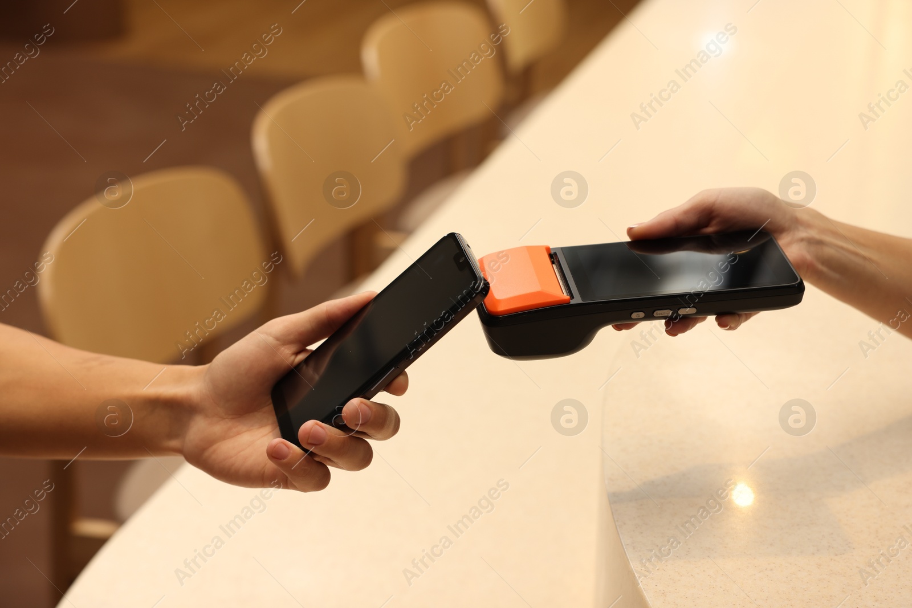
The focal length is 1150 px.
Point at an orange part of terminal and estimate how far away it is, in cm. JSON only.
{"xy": [521, 280], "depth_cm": 73.7}
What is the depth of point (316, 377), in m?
0.78
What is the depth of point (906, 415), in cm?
78.4
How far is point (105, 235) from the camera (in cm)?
99.9
